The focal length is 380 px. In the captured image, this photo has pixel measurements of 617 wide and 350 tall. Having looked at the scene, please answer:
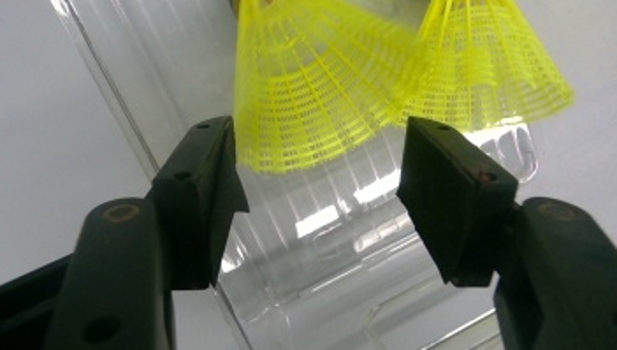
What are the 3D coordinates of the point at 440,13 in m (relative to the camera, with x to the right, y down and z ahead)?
(0.049, -0.060, 0.141)

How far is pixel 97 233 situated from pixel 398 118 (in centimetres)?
11.6

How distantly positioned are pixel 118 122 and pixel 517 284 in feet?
0.494

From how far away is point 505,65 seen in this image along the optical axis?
13.0cm

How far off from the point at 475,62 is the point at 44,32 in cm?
16.2

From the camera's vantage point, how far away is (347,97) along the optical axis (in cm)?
15.3

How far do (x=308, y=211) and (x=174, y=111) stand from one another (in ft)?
0.243

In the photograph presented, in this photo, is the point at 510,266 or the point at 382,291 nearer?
the point at 510,266

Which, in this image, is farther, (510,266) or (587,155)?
(587,155)

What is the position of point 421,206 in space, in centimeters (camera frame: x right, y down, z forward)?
(3.1, 0.9, 10.5)

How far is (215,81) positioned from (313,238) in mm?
84

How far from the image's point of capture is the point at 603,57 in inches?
7.80

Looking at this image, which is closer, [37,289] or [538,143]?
[37,289]

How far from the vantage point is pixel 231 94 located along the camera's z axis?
0.535 feet

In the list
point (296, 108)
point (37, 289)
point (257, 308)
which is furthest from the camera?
point (257, 308)

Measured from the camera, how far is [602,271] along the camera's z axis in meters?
0.063

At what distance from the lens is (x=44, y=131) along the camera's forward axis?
0.151 m

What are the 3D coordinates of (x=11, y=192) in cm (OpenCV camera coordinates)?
(-12.1, 0.7, 15.2)

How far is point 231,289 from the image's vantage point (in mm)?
178

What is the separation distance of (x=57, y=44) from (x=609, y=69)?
261 millimetres

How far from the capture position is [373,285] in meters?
0.193

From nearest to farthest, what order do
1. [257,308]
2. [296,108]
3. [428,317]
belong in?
1. [296,108]
2. [257,308]
3. [428,317]

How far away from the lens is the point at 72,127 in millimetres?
153
